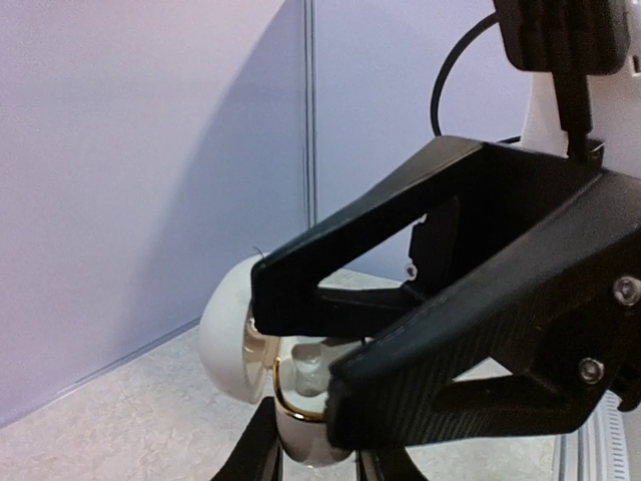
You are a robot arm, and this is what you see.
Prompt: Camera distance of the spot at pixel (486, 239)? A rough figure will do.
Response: Its depth is about 4 inches.

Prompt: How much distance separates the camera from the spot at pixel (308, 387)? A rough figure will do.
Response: 3 inches or so.

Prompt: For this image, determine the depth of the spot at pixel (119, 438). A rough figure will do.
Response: The camera is 15 inches from the spot at pixel (119, 438).

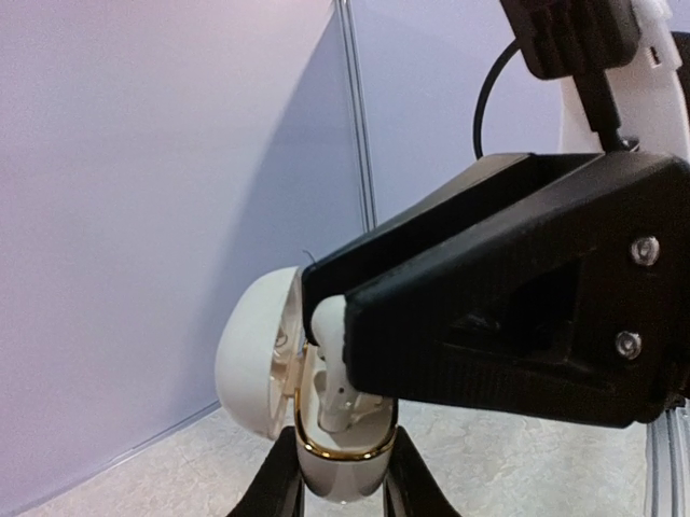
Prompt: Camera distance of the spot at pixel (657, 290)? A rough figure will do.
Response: Its depth is about 2 inches.

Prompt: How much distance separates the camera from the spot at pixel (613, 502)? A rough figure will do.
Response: 12 inches or so.

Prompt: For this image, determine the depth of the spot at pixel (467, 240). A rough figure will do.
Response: The camera is 2 inches from the spot at pixel (467, 240).

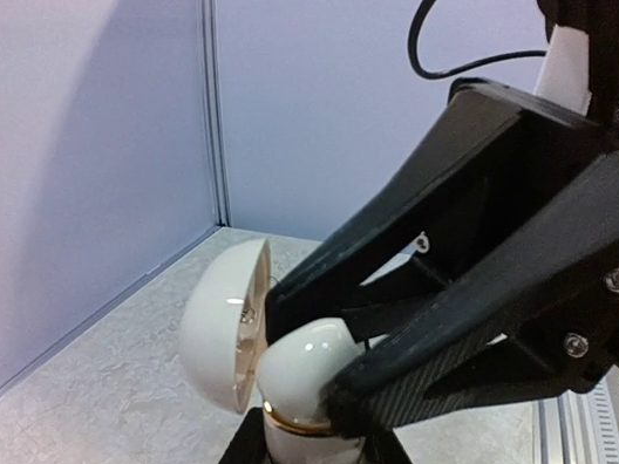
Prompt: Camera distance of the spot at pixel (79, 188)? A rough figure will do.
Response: Its depth is about 24 inches.

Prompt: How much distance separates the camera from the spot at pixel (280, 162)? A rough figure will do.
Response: 37 inches or so.

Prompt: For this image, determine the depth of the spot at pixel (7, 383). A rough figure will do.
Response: The camera is 19 inches from the spot at pixel (7, 383).

